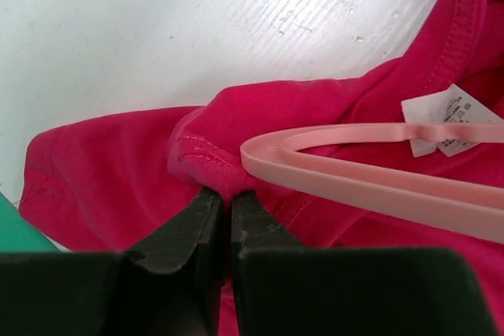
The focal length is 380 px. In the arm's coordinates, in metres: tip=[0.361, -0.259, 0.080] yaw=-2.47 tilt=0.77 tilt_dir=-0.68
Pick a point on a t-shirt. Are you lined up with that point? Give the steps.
T-shirt: at (105, 167)
Where the gripper would land if it went straight down: (255, 157)
Offset right in the picture: about -0.083 m
Offset up in the picture: about -0.006 m
Picture right, in the arm's axes = (cos(yaw), sin(yaw)) = (cos(-2.47), sin(-2.47)) = (-0.783, -0.622)
Picture up, in the arm's axes = (-sin(yaw), cos(yaw)) = (0.622, -0.783)
Move = offset right * picture right + offset up * picture up = -0.083 * (-0.783, -0.622) + (-0.006) * (0.622, -0.783) = (0.061, 0.056) m
Target = tip + move = (0.361, -0.259) + (0.061, 0.056) = (0.422, -0.203) m
Length of the move = sqrt(0.061^2 + 0.056^2) = 0.083 m
Lined up (within 0.02 m)? 0.083 >= 0.02, so no
